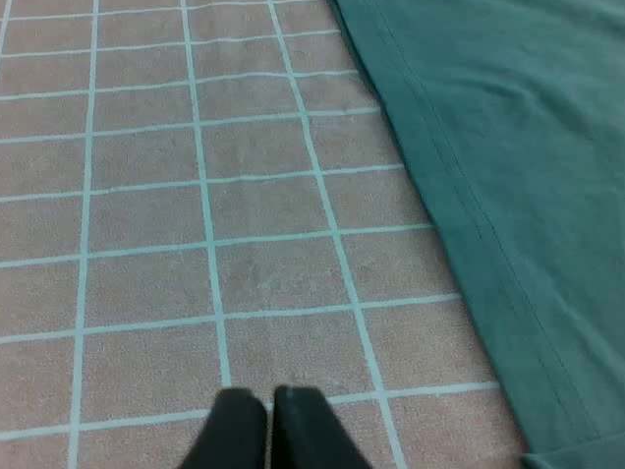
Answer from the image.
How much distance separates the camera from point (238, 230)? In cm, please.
33.8 centimetres
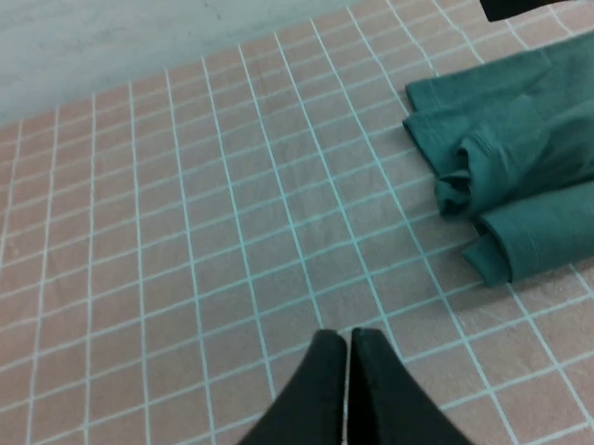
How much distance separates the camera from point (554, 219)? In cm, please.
39.1 centimetres
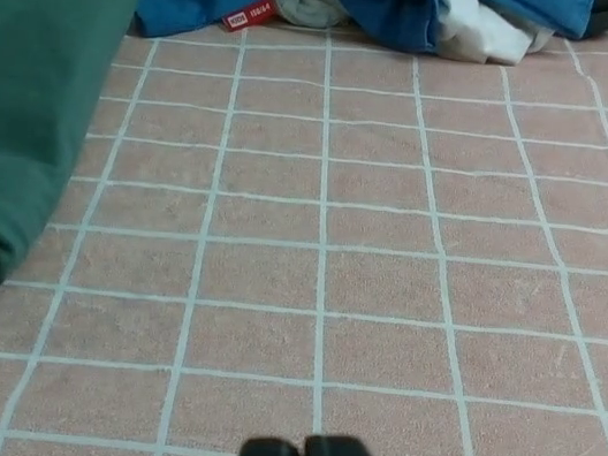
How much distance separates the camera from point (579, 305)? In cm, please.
40.3 centimetres
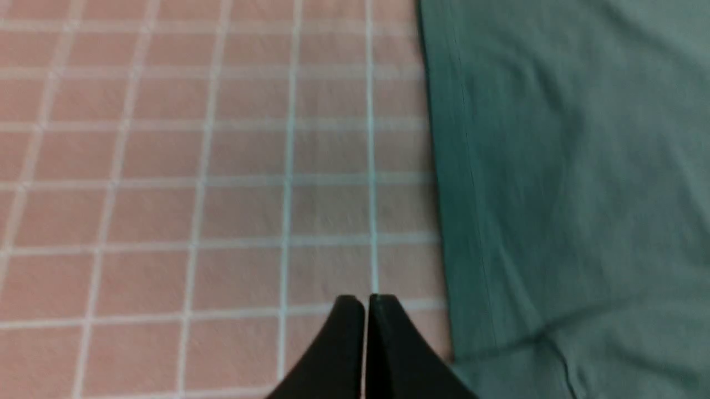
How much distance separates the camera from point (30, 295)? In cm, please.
24.5 centimetres
